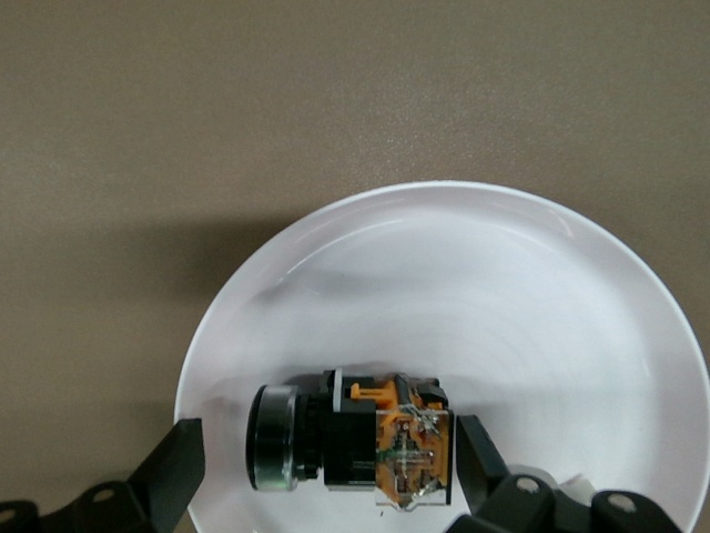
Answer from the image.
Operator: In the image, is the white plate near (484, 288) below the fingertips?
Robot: No
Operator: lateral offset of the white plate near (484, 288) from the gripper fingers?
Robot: Right 5.6cm
